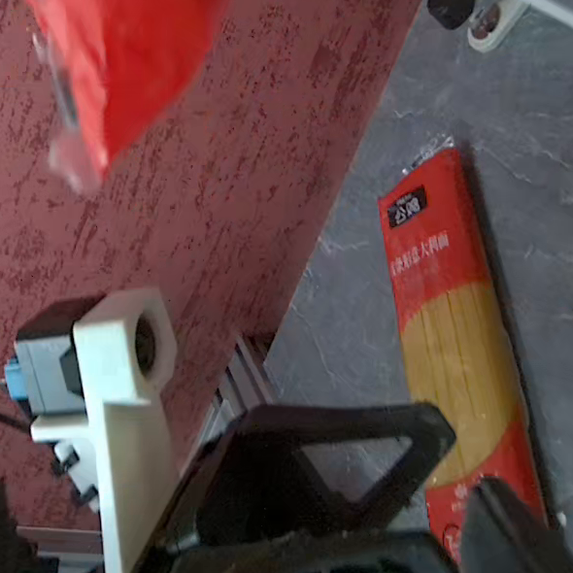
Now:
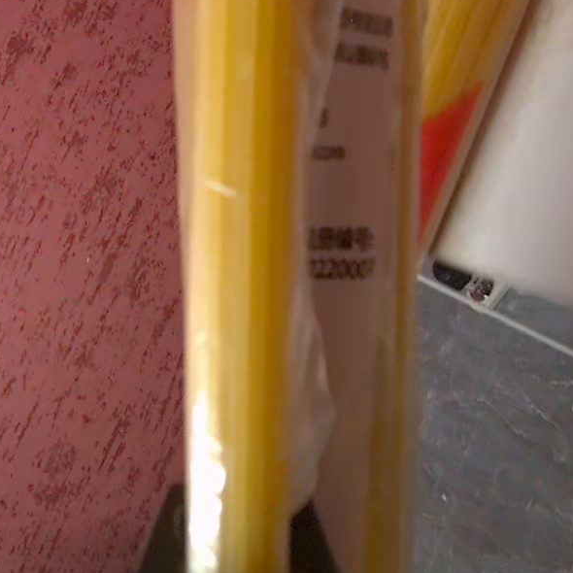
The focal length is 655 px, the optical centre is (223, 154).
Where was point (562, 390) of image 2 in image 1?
out of view
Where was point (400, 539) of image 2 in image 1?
moved
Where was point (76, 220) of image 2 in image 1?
out of view
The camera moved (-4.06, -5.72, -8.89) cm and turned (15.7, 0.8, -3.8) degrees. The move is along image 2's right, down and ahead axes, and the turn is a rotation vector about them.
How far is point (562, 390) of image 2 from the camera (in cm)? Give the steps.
Match in image 1: out of view, so can't triangulate
Depth by eye ≈ 51.1 cm
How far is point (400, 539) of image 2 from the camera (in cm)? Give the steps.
Match in image 1: it moved, so can't triangulate
Depth by eye ≈ 9.2 cm
